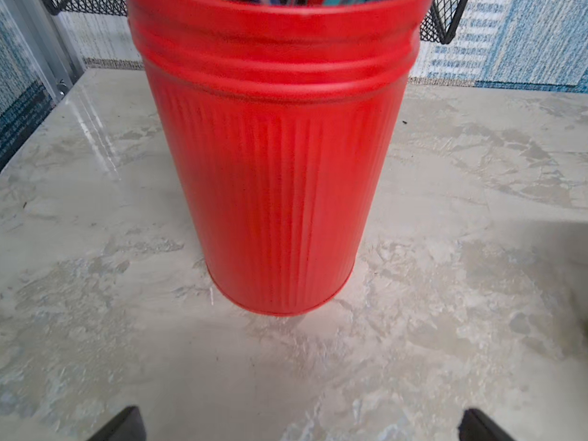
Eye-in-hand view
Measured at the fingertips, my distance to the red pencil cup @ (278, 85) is 4 inches.
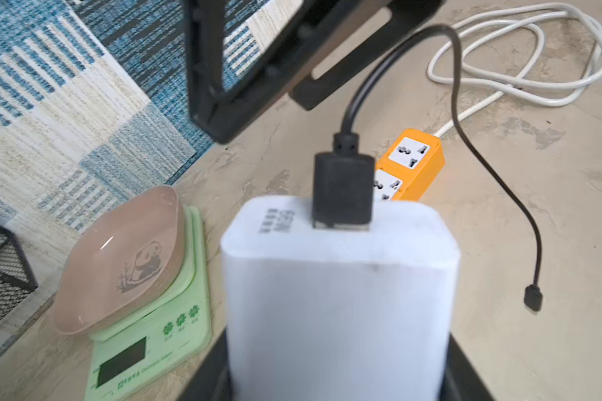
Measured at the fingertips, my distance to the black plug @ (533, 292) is 9 inches.
